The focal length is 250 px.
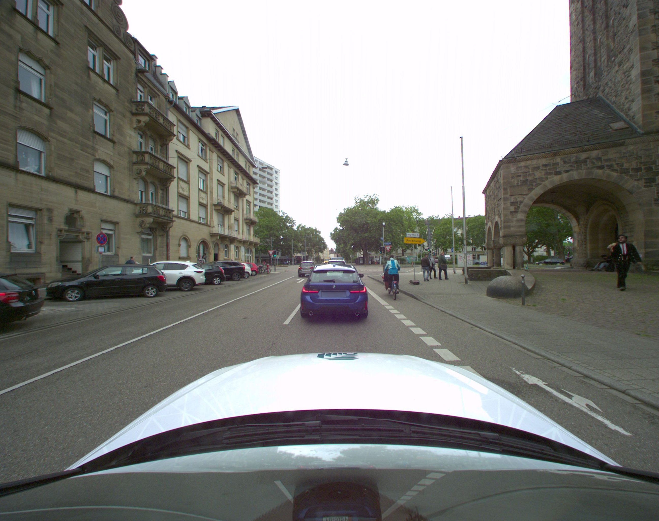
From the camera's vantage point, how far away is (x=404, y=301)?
9.26 meters

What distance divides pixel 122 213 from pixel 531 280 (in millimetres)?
23547

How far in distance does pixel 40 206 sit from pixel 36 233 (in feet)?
4.25

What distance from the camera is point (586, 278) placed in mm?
10739

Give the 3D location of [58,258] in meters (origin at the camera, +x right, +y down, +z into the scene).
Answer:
(-14.33, -0.01, 12.81)

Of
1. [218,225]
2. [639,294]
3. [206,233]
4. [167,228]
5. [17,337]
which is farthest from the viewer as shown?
[218,225]

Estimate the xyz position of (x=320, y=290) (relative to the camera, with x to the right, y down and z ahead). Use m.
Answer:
(-0.31, 0.74, 5.92)

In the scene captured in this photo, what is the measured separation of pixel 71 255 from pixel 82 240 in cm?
125

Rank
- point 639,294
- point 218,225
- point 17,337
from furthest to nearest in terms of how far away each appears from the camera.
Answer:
1. point 218,225
2. point 639,294
3. point 17,337

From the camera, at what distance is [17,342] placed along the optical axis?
5334 mm

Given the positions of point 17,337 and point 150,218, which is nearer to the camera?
point 17,337

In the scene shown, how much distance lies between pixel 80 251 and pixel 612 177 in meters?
28.5

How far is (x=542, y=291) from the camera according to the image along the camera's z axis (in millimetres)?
8939

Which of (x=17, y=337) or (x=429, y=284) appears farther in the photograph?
(x=429, y=284)

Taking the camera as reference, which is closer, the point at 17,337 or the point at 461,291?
the point at 17,337

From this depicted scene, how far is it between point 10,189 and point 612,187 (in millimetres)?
28161

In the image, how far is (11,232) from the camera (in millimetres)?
11064

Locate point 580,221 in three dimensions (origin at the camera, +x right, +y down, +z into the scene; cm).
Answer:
(1677, -250, 1676)

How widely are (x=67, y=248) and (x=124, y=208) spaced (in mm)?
3942

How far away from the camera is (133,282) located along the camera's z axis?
10955mm

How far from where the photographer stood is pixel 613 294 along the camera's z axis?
780 centimetres

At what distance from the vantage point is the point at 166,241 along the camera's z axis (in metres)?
21.0

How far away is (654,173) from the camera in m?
11.3
